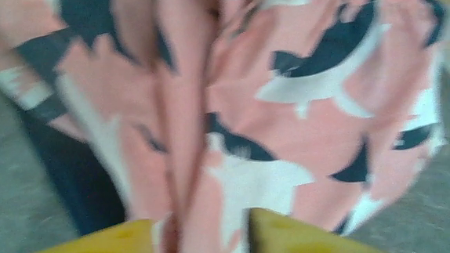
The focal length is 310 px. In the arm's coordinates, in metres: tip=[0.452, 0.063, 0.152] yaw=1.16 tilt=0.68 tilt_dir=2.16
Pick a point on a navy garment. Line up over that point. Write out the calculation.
Navy garment: at (82, 182)
Where the gripper would land: (150, 196)
Gap right in the picture ≈ -0.028 m
Gap up in the picture ≈ 0.002 m
Picture right, in the arm's axes = (cos(yaw), sin(yaw)) = (cos(1.16), sin(1.16)) = (0.399, 0.917)
Picture up, in the arm's axes = (-sin(yaw), cos(yaw)) = (-0.917, 0.399)
Move = gap right × picture right + gap up × picture up = -0.028 × (0.399, 0.917) + 0.002 × (-0.917, 0.399) = (-0.013, -0.025) m
Goal = tip + move = (0.452, 0.063) + (-0.013, -0.025) = (0.439, 0.038) m
Length of the move = √((-0.013)² + (-0.025)²) = 0.028 m
Lined up before moving (within 0.02 m)? 0.028 ≥ 0.02, so no
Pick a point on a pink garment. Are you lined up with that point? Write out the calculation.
Pink garment: at (262, 79)
Where the gripper would land: (150, 196)
Gap right in the picture ≈ 0.060 m
Gap up in the picture ≈ 0.060 m
Picture right, in the arm's axes = (cos(yaw), sin(yaw)) = (cos(1.16), sin(1.16)) = (0.399, 0.917)
Picture up, in the arm's axes = (-sin(yaw), cos(yaw)) = (-0.917, 0.399)
Move = gap right × picture right + gap up × picture up = 0.060 × (0.399, 0.917) + 0.060 × (-0.917, 0.399) = (-0.031, 0.079) m
Goal = tip + move = (0.452, 0.063) + (-0.031, 0.079) = (0.421, 0.142) m
Length of the move = √((-0.031)² + 0.079²) = 0.085 m
Lined up (within 0.02 m)? 0.085 ≥ 0.02, so no
